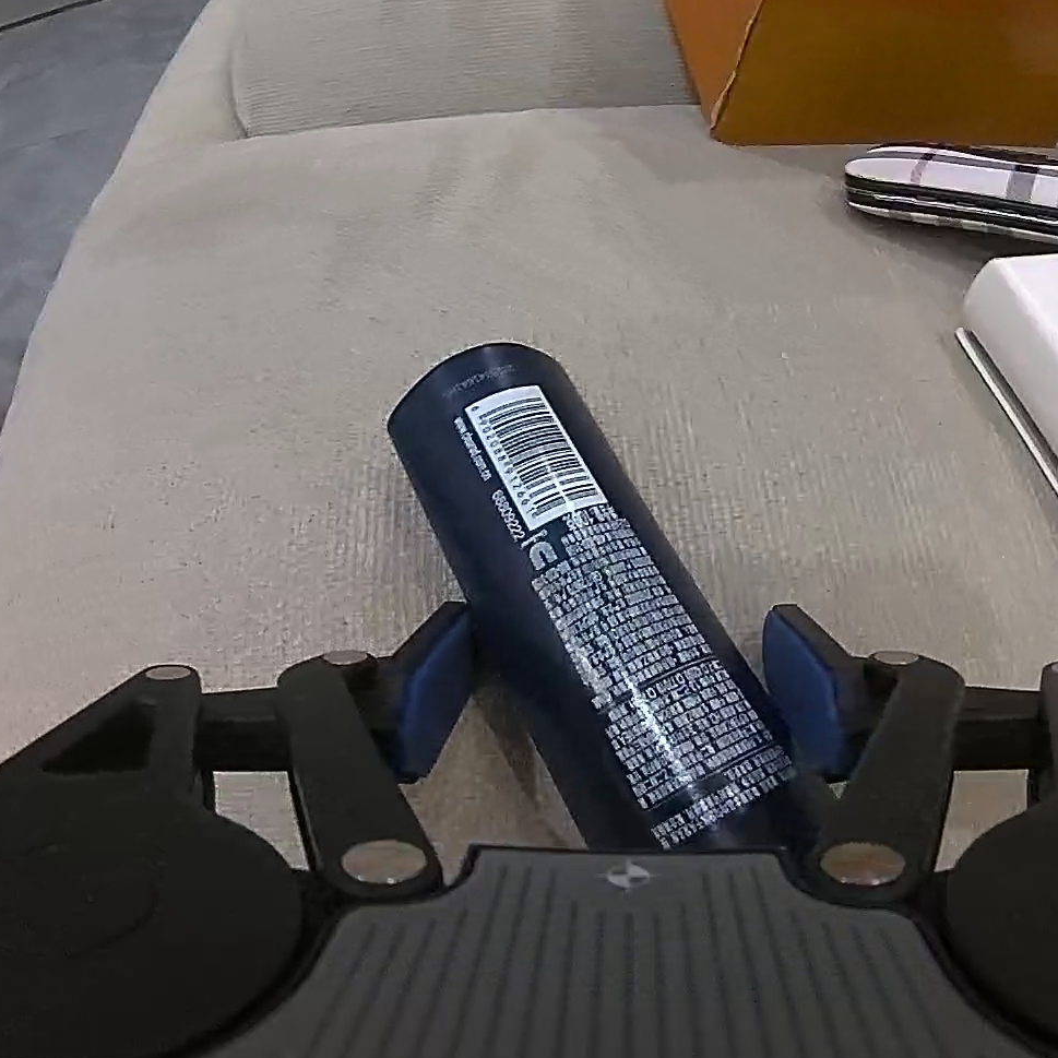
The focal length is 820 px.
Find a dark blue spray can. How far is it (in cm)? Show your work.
Location: (591, 598)
Opposite edges: (496, 672), (684, 565)
Apparent size = √((684 - 496)² + (672 - 565)²) = 216 px
Real size ≈ 3.4 cm
Distance = focal length × real size / apparent size = 820 × 3.4 / 216 = 12.9 cm
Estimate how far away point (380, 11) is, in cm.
33.4
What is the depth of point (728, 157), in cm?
26.8
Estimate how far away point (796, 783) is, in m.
0.11
